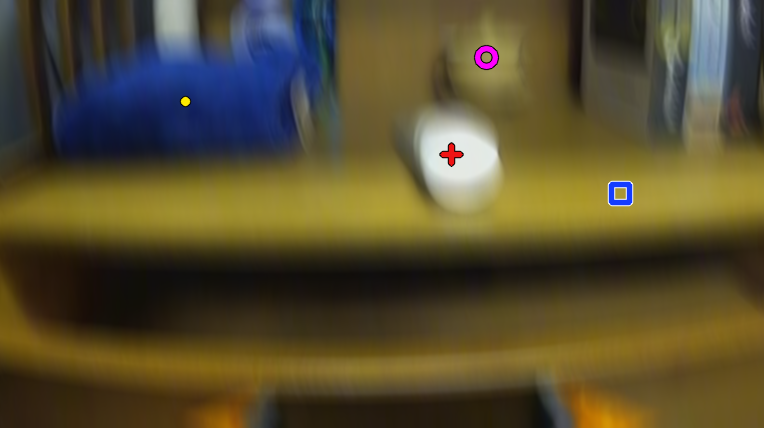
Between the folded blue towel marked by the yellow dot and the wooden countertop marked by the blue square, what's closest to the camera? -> the wooden countertop
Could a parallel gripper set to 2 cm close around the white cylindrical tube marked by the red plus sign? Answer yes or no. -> no
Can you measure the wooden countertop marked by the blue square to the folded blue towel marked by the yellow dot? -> about 26.3 cm
